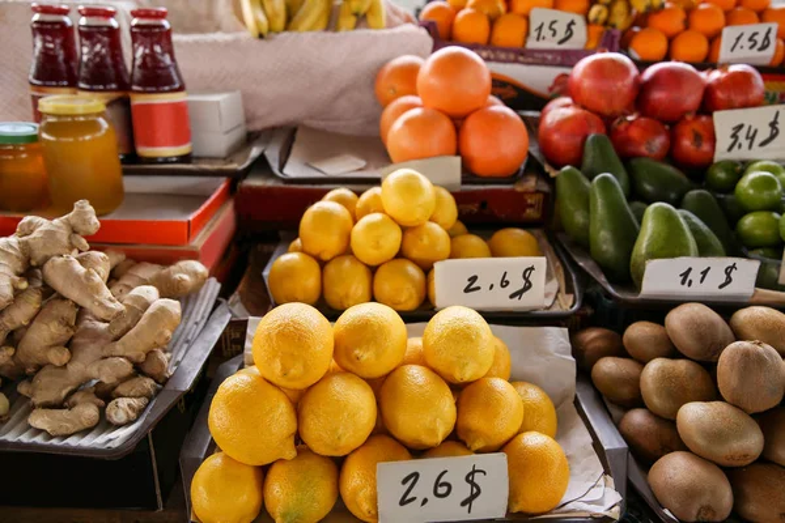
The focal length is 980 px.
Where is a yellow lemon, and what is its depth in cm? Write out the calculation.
Pixel: (253, 420)
Endpoints: (221, 383), (284, 458)
Apparent size = √((284 − 221)² + (458 − 383)²) = 98 px
Actual size ≈ 8.2 cm
Distance from the camera = focal length × actual size / apparent size = 980 × 8.2 / 98 = 82.0 cm
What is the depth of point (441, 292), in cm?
104.5
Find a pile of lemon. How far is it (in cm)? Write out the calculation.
Pixel: (383, 245)
Endpoints: (271, 268), (527, 232)
Apparent size = √((527 − 271)² + (268 − 232)²) = 259 px
Actual size ≈ 28.2 cm
Distance from the camera = focal length × actual size / apparent size = 980 × 28.2 / 259 = 106.7 cm
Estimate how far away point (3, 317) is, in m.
0.902
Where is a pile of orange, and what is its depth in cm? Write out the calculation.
Pixel: (449, 113)
Endpoints: (377, 75), (526, 154)
Apparent size = √((526 − 377)² + (154 − 75)²) = 169 px
Actual size ≈ 21.4 cm
Distance from the camera = focal length × actual size / apparent size = 980 × 21.4 / 169 = 124.1 cm
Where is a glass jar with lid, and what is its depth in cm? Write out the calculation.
Pixel: (80, 153)
Endpoints: (63, 96), (98, 213)
Apparent size = √((98 − 63)² + (213 − 96)²) = 122 px
Actual size ≈ 13.8 cm
Distance from the camera = focal length × actual size / apparent size = 980 × 13.8 / 122 = 110.9 cm
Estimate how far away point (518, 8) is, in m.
1.541
